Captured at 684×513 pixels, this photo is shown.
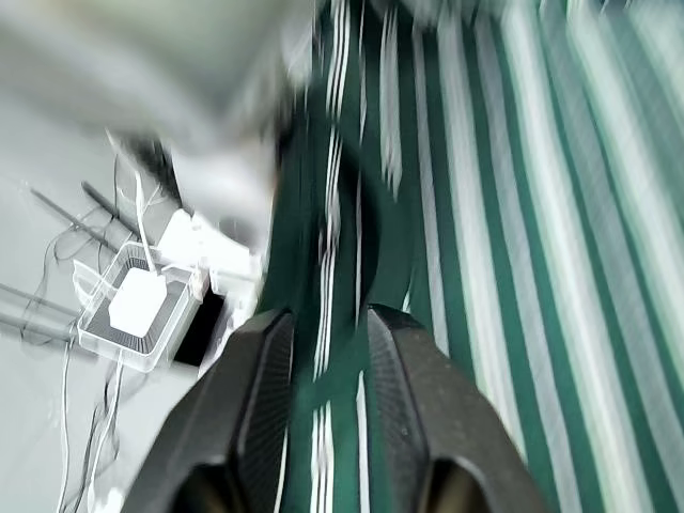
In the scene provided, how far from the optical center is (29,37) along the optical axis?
0.300ft

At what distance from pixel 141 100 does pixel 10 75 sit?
39mm

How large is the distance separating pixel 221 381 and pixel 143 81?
11.0 cm

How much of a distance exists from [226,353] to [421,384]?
0.135ft

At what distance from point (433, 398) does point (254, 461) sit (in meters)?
0.04

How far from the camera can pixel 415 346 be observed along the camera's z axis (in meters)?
0.07

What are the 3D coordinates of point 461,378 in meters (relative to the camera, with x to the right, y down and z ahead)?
(0.024, 0.020, 0.065)

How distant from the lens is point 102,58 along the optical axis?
102 millimetres

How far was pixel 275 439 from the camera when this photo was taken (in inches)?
2.74

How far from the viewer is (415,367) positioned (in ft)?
0.21

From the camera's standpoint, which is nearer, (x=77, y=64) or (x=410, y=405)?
(x=410, y=405)

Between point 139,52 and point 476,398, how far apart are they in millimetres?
139

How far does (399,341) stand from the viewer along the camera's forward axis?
0.07m

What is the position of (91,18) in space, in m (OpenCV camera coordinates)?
(-0.073, -0.076, 0.093)

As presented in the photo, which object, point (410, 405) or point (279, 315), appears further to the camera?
point (279, 315)

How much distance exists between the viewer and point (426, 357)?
0.07 metres

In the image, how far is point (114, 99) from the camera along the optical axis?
115 millimetres

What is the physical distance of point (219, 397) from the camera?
62 mm

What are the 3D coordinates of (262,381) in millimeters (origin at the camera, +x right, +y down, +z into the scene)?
(-16, 21, 67)

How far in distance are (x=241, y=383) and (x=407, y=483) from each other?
37 mm
